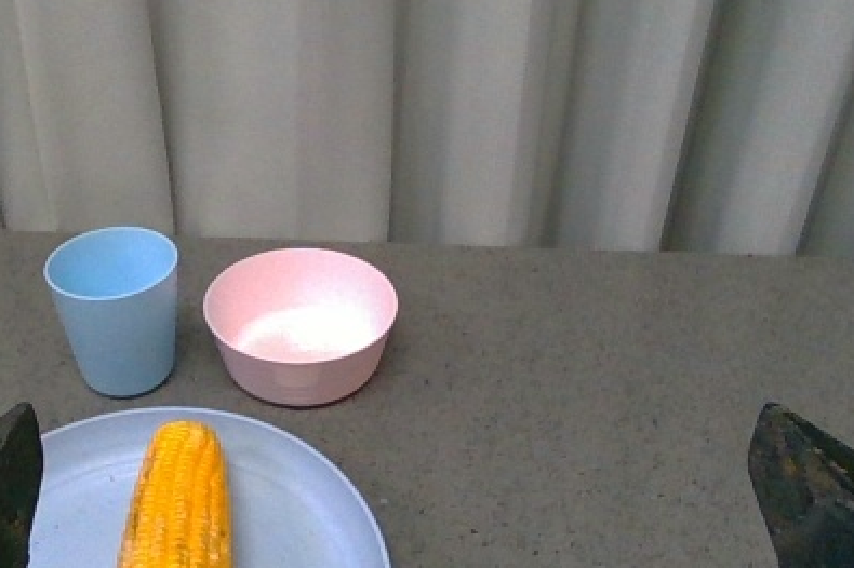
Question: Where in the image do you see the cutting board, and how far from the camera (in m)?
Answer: Cutting board not visible.

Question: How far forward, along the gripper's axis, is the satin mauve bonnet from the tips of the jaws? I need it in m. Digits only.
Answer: Satin mauve bonnet not visible.

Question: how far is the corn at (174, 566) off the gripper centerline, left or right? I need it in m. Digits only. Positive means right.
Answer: -0.065

